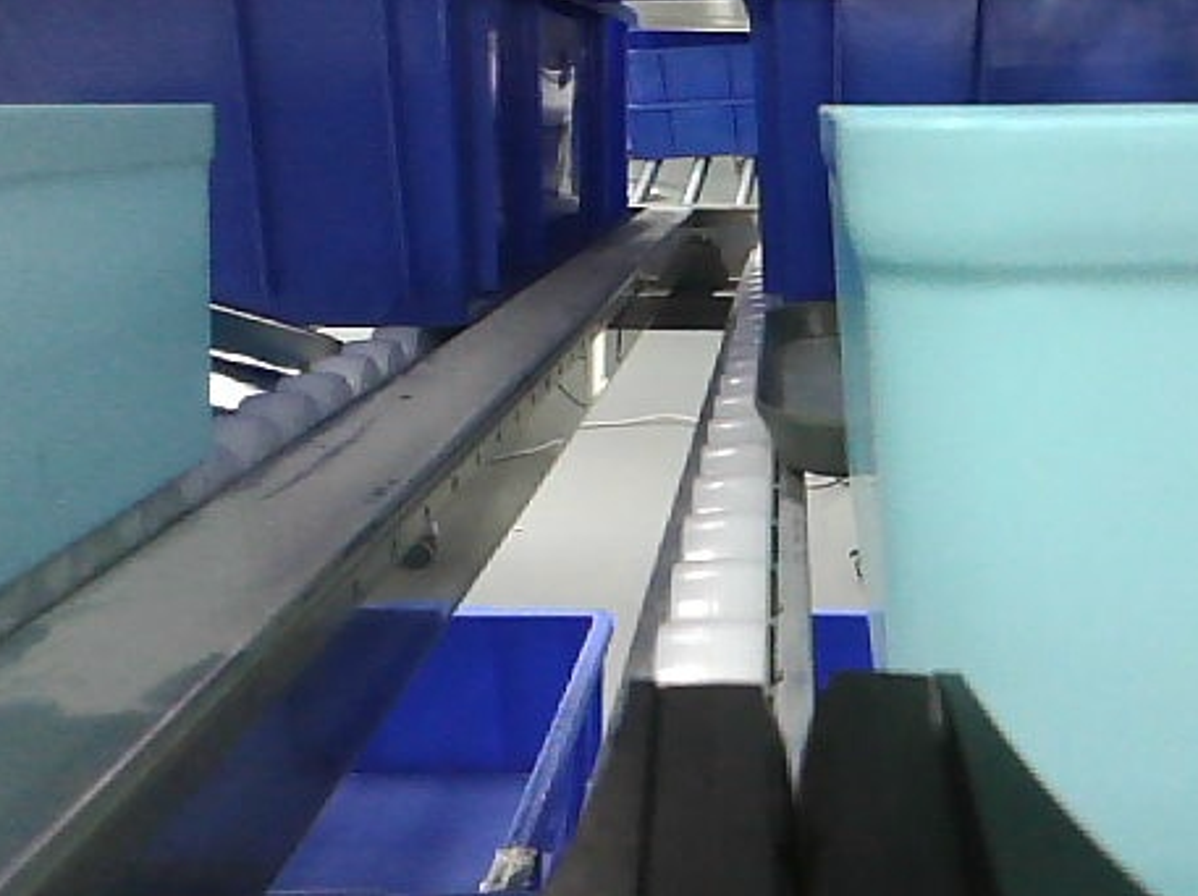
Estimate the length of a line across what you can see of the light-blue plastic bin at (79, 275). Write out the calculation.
Real size ≈ 10.7 cm
Edges: (79, 108), (79, 535)
Size in pixels = 535 - 108 = 427 px
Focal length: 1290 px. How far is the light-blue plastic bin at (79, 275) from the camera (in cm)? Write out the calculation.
Distance = focal length × real size / size in pixels = 1290 × 10.7 / 427 = 32.3 cm
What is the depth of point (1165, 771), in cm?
21.6
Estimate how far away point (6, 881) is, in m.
0.201
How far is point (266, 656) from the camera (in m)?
0.282
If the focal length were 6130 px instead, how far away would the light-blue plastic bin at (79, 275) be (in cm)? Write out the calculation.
Distance = focal length × real size / size in pixels = 6130 × 10.7 / 427 = 153.6 cm
